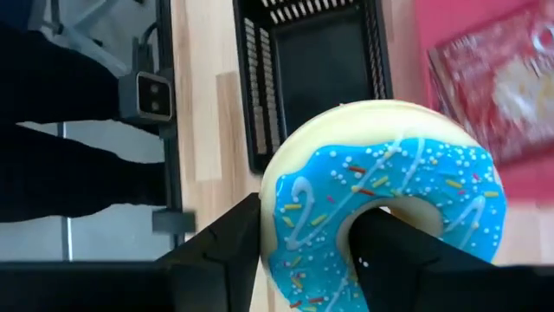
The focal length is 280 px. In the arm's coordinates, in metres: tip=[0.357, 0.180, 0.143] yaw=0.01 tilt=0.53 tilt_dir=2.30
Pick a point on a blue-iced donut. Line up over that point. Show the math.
Blue-iced donut: at (385, 204)
Where the gripper would land: (305, 206)
Gap right in the picture ~ 0.029 m
Gap up in the picture ~ 0.005 m
Picture right, in the arm's axes = (cos(yaw), sin(yaw)) = (cos(0.01), sin(0.01)) = (1.000, 0.010)
Picture up, in the arm's axes = (-sin(yaw), cos(yaw)) = (-0.010, 1.000)
Move = gap right * picture right + gap up * picture up = 0.029 * (1.000, 0.010) + 0.005 * (-0.010, 1.000) = (0.029, 0.005) m
Target = tip + move = (0.357, 0.180) + (0.029, 0.005) = (0.386, 0.185) m
Length of the move = sqrt(0.029**2 + 0.005**2) = 0.029 m
Lined up before moving (within 0.02 m)? 0.029 >= 0.02, so no
